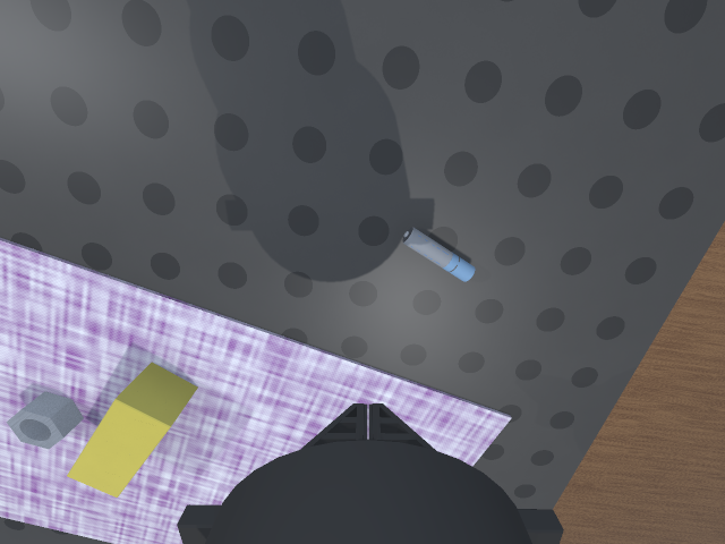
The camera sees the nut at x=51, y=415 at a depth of 8 in.
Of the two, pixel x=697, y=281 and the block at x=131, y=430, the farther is pixel x=697, y=281.
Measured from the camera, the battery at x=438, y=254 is 7 in away.
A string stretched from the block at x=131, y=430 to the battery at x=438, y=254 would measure 8 in.
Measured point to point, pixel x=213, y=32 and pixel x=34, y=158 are 5 in apart.
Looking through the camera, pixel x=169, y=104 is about 6 in away.
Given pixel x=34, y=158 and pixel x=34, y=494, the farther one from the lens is pixel x=34, y=494.
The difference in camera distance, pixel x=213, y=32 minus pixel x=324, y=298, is -2 in.
